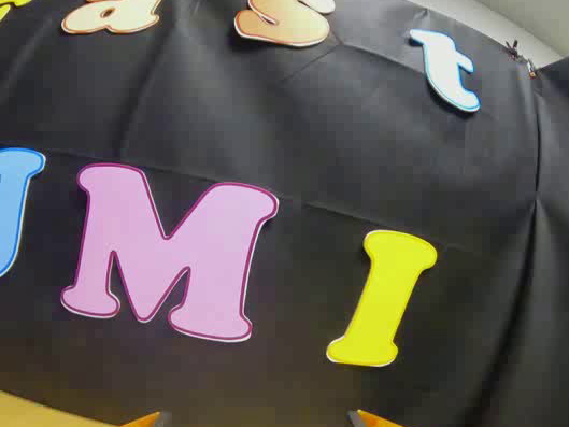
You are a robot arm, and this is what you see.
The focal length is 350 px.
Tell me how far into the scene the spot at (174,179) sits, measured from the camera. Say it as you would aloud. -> twenty-three inches
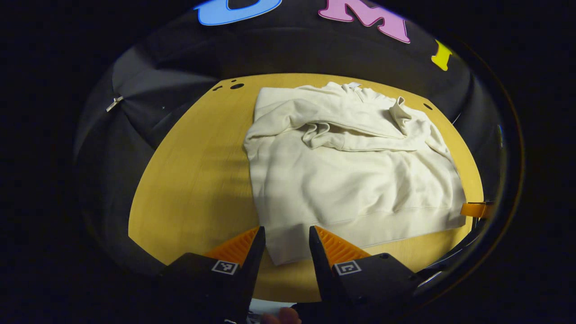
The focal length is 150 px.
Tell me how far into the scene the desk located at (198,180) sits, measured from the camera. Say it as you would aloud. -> nine inches
